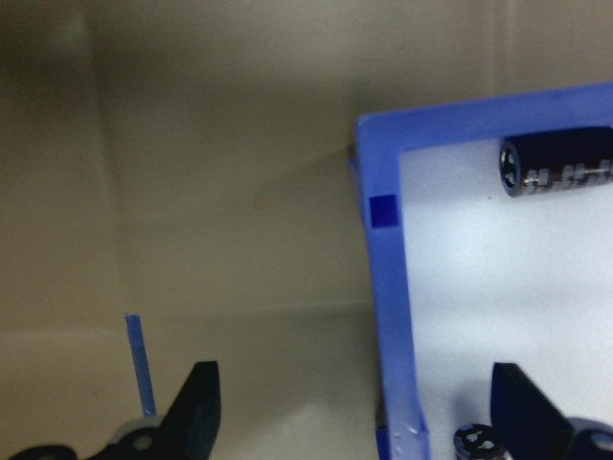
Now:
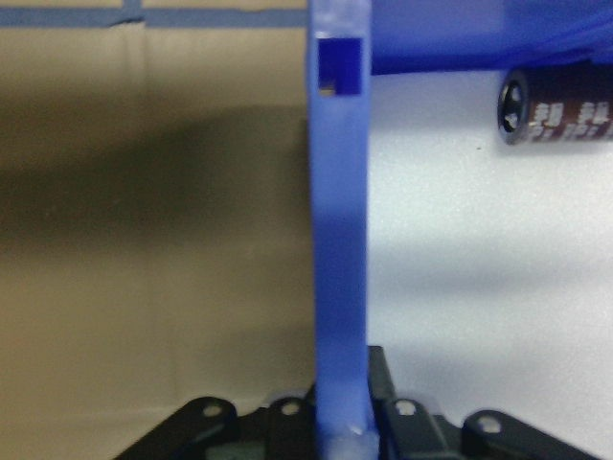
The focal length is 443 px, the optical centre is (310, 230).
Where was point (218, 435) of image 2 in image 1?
on the gripper
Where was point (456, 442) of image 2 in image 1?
on the gripper
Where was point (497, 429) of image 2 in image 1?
on the gripper
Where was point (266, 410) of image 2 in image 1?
on the gripper
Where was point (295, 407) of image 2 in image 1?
on the gripper
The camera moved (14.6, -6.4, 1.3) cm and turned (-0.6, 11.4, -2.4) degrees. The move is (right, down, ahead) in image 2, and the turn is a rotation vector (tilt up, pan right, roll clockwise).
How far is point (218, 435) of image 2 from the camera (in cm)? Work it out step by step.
In image 1: it moves with the camera, so can't triangulate
Depth ≈ 10.4 cm
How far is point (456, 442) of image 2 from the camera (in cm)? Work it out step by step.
In image 1: it moves with the camera, so can't triangulate
Depth ≈ 10.0 cm
